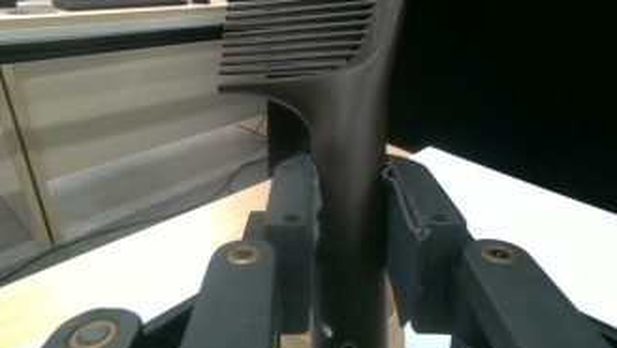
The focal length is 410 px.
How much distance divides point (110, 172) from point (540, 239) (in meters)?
1.75

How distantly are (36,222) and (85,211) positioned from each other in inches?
8.63

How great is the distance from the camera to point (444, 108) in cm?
75.3

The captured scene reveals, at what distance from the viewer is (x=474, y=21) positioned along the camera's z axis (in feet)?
2.17

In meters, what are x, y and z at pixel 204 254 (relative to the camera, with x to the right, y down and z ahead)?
(-0.100, 0.078, 0.394)

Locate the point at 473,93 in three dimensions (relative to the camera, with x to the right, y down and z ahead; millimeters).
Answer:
(282, -139, 695)

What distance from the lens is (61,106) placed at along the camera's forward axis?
1229mm

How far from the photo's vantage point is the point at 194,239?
0.41 m

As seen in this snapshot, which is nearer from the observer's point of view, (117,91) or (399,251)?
(399,251)

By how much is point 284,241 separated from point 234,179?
175.3cm

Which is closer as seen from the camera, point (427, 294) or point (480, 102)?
point (427, 294)

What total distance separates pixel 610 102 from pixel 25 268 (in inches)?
59.67

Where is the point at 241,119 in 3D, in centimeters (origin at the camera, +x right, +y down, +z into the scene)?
(-28.6, -23.5, 175.5)

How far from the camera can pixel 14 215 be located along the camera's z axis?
1.47m

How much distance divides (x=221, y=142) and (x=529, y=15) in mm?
1706

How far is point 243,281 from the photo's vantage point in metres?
0.06

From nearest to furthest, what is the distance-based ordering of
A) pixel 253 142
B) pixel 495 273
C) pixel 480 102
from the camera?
pixel 495 273
pixel 480 102
pixel 253 142

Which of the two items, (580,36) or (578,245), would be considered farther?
(580,36)

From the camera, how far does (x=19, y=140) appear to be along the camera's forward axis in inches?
46.29

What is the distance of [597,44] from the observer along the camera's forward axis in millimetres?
518

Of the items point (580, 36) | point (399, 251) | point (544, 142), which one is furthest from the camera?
point (544, 142)

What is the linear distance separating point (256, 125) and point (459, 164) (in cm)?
175.4

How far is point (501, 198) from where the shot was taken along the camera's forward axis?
0.47m
